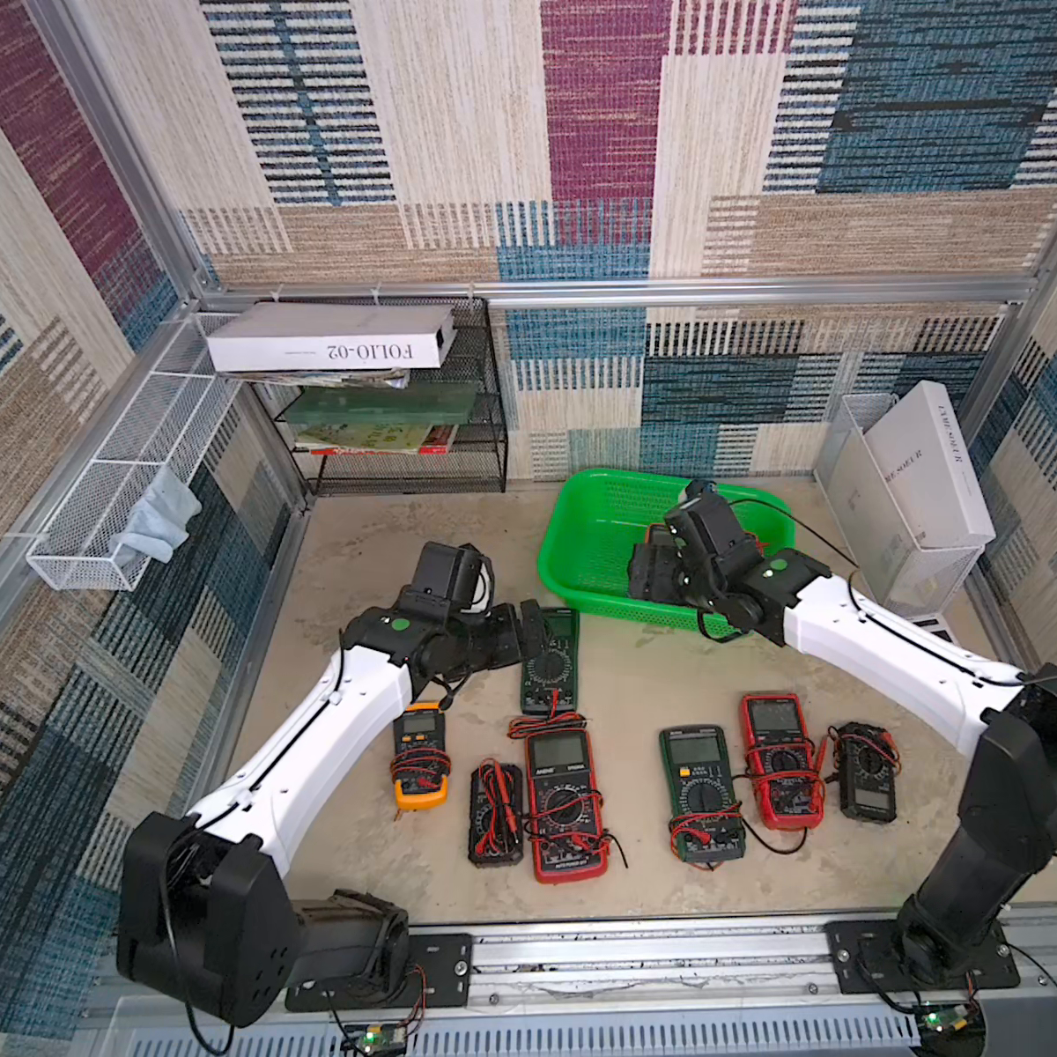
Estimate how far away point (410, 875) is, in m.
0.819
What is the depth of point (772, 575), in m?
0.614
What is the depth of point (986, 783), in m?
0.466
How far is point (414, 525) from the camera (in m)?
1.180
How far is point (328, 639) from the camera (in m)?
1.035
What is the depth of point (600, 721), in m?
0.943
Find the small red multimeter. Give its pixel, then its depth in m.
(788, 770), 0.839 m
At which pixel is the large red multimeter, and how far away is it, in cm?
(565, 803), 83.0 cm
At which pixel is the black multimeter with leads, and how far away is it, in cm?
(496, 818), 81.3 cm
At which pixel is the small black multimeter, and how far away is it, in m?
(851, 804), 0.833 m
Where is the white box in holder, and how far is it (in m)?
(918, 448), 0.983 m
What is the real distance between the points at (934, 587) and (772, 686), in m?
0.285
